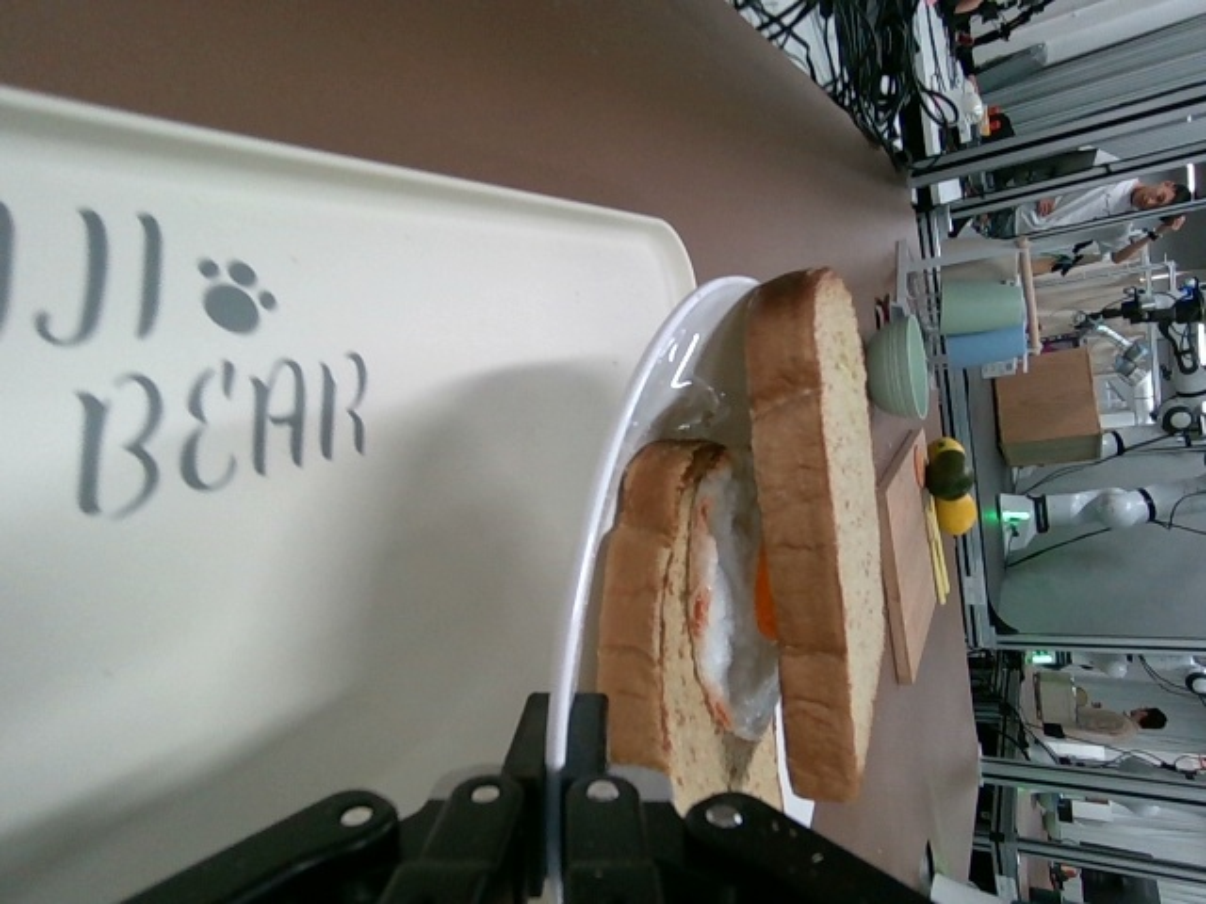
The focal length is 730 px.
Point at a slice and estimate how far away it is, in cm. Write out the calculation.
Location: (805, 371)
Edge pixels: (796, 274), (845, 799)
Size in the image = √((845 − 796)² + (799 − 274)²) = 527 px
Actual size ≈ 13.2 cm
Depth = focal length × actual size / size in the image = 730 × 13.2 / 527 = 18.3 cm
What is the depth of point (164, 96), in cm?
17.6
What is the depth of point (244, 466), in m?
0.183
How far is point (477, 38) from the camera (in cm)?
28.3
